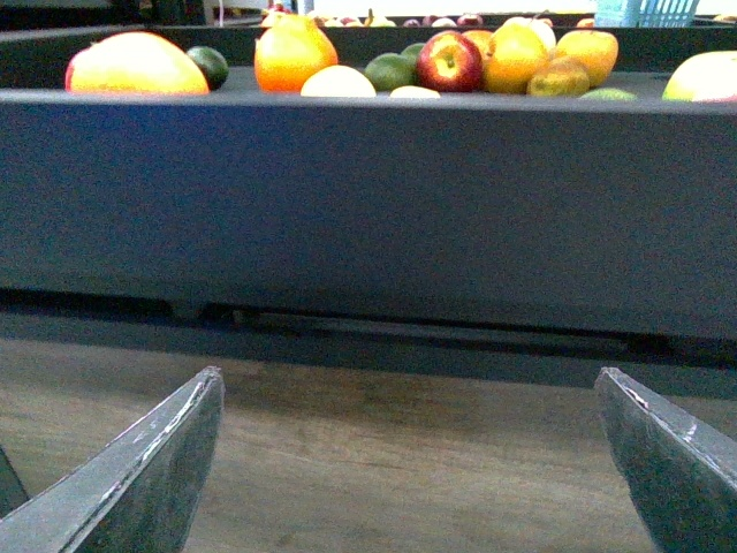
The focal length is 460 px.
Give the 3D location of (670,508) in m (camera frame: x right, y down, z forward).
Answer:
(0.053, 0.040, 0.079)

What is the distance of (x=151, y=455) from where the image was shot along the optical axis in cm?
7.2

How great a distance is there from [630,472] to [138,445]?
0.091 meters

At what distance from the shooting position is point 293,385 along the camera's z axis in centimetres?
30.2

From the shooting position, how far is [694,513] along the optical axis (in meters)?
0.074

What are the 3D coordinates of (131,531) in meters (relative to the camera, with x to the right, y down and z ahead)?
(-0.036, 0.038, 0.068)

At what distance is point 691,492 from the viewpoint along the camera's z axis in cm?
7.5

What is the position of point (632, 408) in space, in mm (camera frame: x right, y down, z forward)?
(51, 24, 88)

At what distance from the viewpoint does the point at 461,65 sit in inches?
21.57

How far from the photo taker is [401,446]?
11.66 inches

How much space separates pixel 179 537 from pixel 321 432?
0.738 feet

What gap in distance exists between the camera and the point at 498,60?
0.560 metres

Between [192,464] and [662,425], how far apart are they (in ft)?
0.280

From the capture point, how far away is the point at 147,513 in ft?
0.237

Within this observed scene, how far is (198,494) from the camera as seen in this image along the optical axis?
8.9 centimetres
